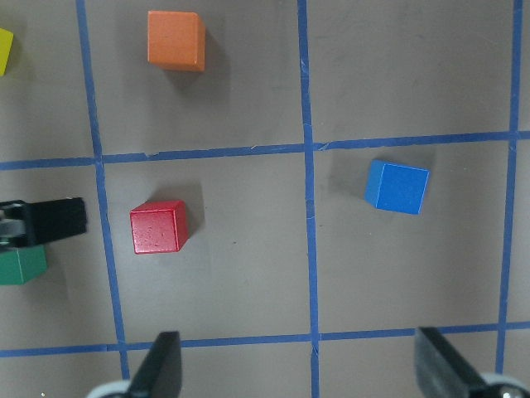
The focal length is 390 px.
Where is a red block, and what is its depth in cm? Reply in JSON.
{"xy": [159, 225], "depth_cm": 40.7}
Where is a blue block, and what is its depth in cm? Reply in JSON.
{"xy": [396, 186], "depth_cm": 39.9}
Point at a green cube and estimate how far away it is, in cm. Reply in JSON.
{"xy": [22, 264], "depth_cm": 42.2}
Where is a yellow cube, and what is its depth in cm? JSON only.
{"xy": [6, 36], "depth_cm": 40.5}
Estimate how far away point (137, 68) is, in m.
0.43
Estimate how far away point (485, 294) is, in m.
0.47
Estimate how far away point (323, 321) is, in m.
0.48
